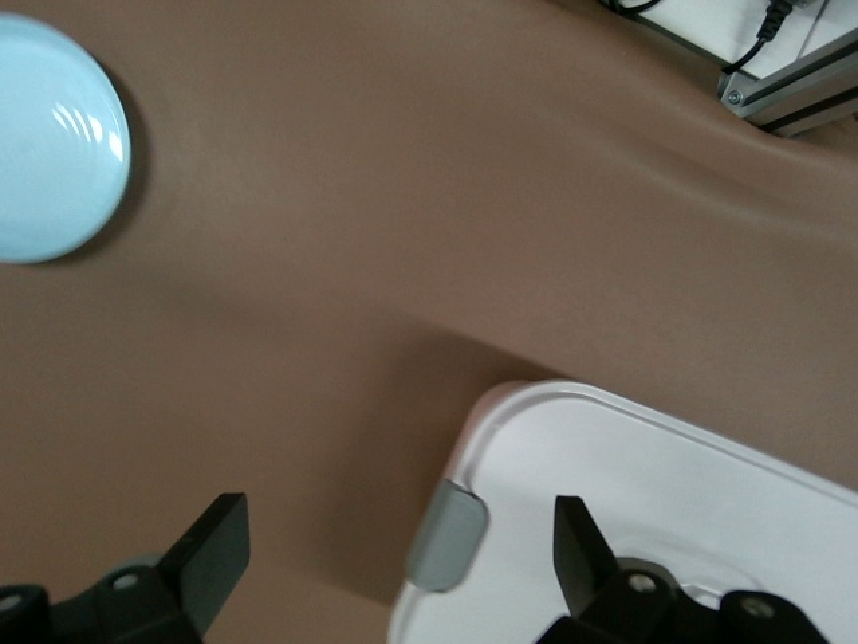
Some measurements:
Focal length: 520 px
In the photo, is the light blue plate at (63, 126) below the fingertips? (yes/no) No
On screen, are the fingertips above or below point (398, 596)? Above
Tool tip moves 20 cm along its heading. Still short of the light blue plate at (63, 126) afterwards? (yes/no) Yes
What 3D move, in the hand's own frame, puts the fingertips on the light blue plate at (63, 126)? Left 28.9 cm, up 20.2 cm, forward 27.1 cm
